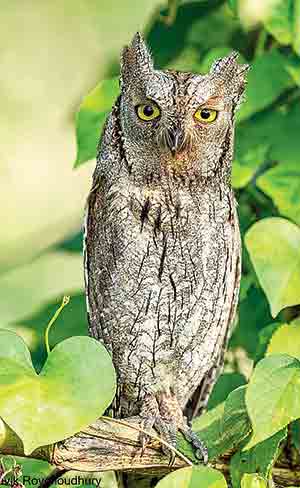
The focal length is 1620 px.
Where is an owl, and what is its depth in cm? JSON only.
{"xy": [166, 237], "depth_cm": 78.8}
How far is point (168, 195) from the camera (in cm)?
78.5
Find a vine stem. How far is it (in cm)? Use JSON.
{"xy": [53, 320], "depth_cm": 64.4}
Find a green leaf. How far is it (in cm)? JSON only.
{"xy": [94, 118], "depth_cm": 83.2}
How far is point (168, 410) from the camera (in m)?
0.805
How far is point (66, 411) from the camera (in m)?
0.625
